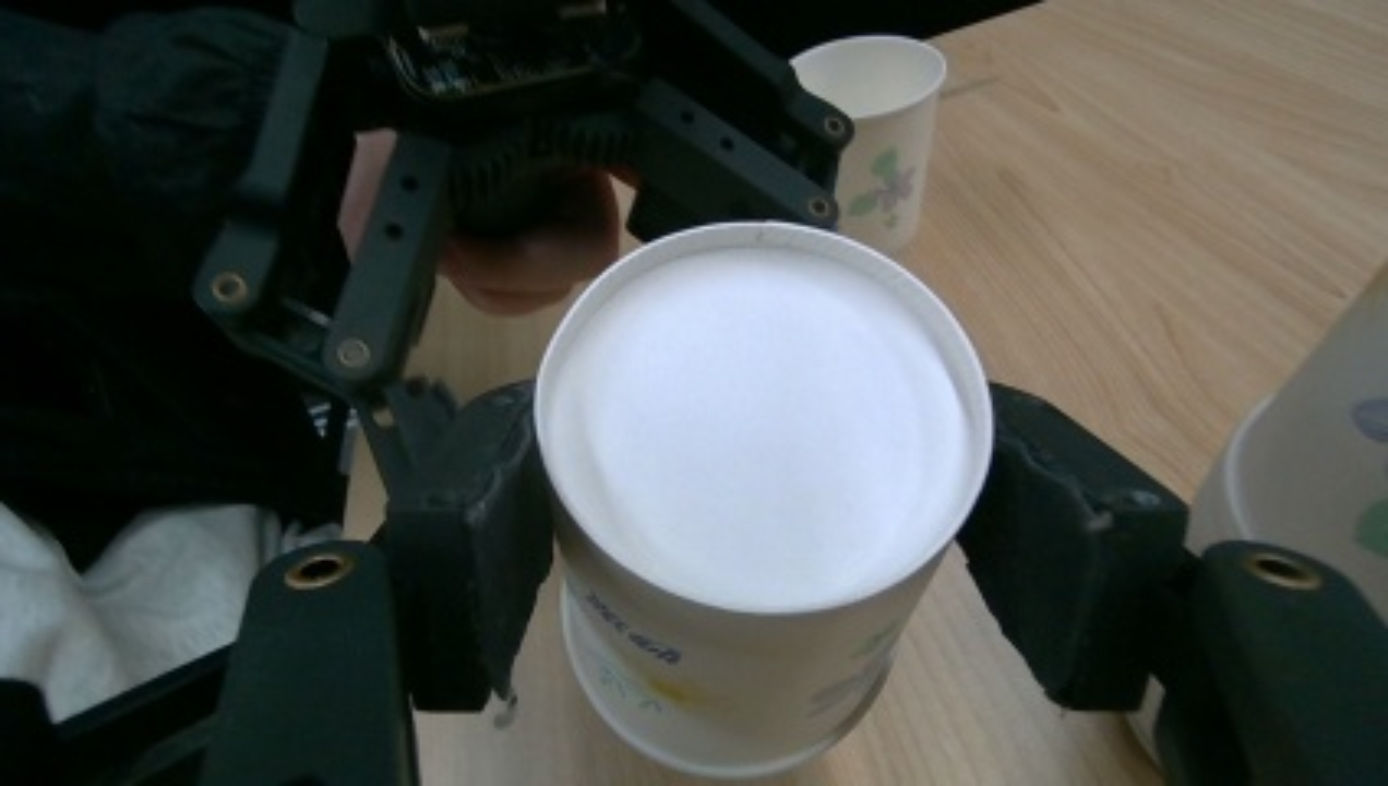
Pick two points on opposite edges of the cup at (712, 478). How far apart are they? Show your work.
True size ≈ 5.0 cm
Edge pixels: (533, 387), (924, 586)
Size in the image = √((924 - 533)² + (586 - 387)²) = 439 px
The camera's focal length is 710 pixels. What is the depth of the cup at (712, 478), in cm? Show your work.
Distance from the camera = focal length · true size / size in the image = 710 · 5.0 / 439 = 8.1 cm
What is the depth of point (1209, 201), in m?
0.318
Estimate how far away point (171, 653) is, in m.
0.247
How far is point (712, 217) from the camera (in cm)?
15.8
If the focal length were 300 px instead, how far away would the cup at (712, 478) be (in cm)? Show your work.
Distance from the camera = focal length · true size / size in the image = 300 · 5.0 / 439 = 3.4 cm
